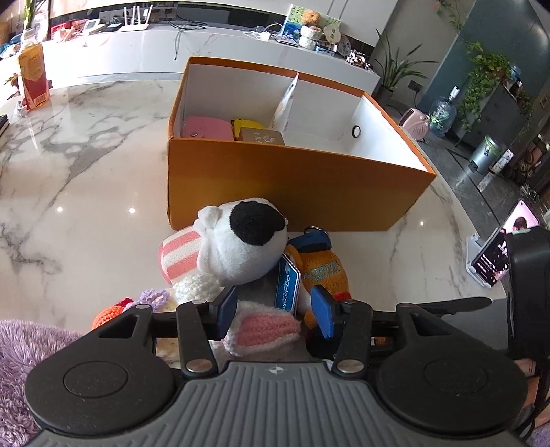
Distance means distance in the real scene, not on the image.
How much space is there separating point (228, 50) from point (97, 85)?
1223mm

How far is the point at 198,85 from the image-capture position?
1.043 feet

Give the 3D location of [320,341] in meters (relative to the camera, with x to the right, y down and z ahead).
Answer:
(0.035, 0.088, 0.189)

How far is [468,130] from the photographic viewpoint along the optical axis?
1987 mm

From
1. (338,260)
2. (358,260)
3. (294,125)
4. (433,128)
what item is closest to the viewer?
(338,260)

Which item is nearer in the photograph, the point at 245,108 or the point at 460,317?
the point at 460,317

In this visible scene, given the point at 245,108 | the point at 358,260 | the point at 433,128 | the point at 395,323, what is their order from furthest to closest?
1. the point at 433,128
2. the point at 245,108
3. the point at 358,260
4. the point at 395,323

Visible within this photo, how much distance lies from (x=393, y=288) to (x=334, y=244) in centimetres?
9.4

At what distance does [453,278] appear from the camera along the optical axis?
33.9 centimetres

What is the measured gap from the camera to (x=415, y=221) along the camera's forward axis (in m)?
0.39

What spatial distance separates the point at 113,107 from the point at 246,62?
253 mm

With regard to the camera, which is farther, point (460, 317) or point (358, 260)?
point (358, 260)

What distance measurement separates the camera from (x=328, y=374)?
57 mm

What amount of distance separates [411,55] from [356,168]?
2242mm

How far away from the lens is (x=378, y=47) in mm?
1565

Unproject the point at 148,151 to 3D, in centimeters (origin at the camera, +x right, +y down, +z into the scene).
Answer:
(-17.6, -11.0, 31.3)

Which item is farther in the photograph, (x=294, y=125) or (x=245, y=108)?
(x=294, y=125)

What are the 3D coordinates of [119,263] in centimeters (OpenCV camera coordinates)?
(-15.2, 3.2, 21.6)

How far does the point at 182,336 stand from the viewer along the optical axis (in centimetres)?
7.5

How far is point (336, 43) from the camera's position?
1.47 m

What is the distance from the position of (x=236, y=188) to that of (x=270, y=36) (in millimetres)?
1692

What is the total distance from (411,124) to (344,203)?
6.024 ft

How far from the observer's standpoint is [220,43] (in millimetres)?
1250
